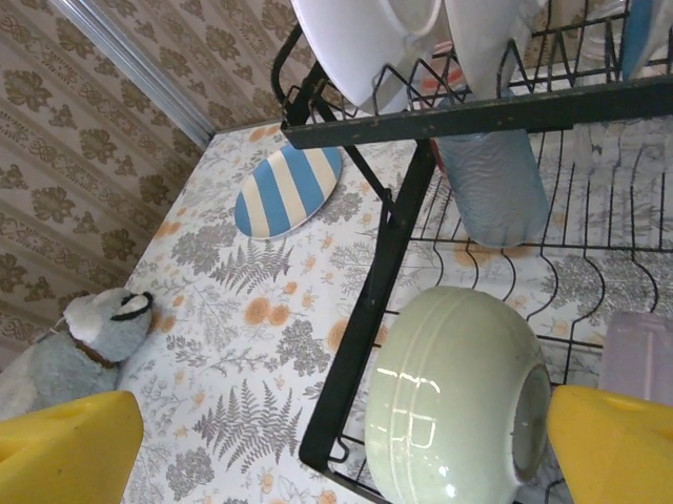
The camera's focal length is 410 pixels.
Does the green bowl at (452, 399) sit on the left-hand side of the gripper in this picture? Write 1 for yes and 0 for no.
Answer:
0
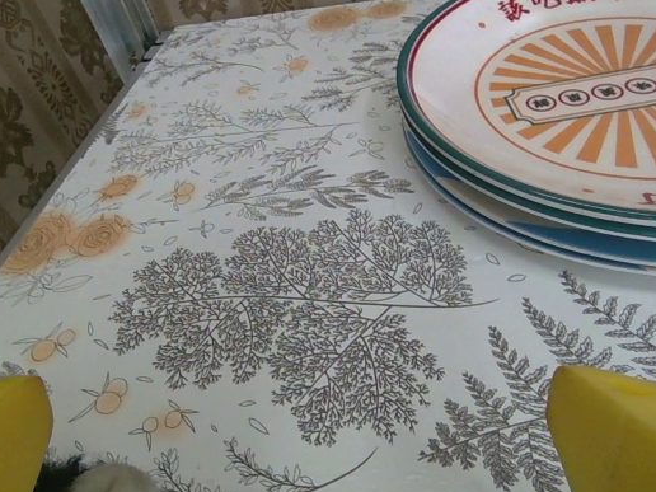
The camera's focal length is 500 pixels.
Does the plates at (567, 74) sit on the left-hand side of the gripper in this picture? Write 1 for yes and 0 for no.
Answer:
0
